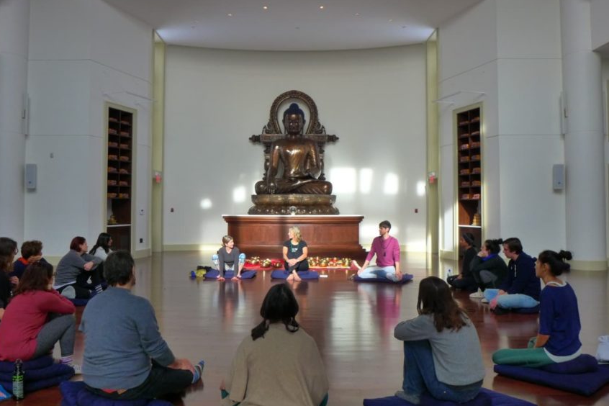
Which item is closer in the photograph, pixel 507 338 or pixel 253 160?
pixel 507 338

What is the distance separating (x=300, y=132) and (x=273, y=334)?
431 inches

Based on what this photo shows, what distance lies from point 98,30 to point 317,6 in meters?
3.90

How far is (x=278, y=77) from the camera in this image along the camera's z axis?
45.0 feet

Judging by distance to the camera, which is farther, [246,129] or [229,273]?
[246,129]

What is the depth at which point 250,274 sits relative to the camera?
26.4 ft

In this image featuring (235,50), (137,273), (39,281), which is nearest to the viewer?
(39,281)

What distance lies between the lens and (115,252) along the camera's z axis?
2752mm

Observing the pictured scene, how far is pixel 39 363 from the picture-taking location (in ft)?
10.6

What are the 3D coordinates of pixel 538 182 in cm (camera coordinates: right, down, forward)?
(390, -34, 968)

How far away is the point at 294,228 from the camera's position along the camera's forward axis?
26.9 ft

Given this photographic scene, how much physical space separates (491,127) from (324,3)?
12.0ft

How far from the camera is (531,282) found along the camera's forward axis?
5.54 metres

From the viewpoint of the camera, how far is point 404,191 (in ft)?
43.7

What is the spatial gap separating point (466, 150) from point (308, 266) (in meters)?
4.28

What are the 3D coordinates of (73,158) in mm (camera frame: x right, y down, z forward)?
(-3898, -748, 9674)

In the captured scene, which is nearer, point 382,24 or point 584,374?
point 584,374

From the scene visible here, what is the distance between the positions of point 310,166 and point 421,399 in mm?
10107

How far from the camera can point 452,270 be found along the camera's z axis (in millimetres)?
9025

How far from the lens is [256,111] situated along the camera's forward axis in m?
13.7

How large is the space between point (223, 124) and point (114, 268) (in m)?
11.2

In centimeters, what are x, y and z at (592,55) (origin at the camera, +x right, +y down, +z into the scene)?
(464, -237, 935)

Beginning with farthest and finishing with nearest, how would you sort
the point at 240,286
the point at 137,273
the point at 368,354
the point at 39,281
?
the point at 137,273, the point at 240,286, the point at 368,354, the point at 39,281
